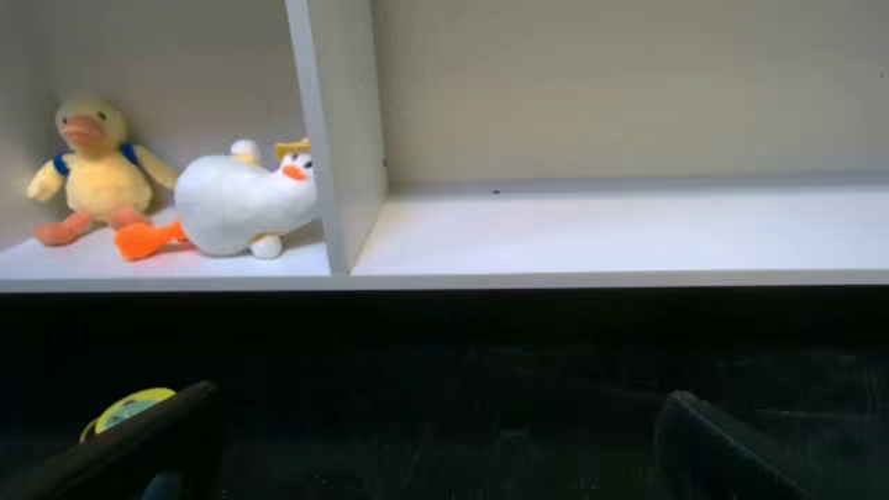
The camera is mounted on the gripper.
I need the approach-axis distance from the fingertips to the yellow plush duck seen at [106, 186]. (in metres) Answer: 0.302
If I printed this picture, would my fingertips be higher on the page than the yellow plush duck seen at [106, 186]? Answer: no
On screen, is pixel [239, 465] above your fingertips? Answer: no
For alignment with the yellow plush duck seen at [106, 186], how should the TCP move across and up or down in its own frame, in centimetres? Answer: left: 30.4 / down: 6.3
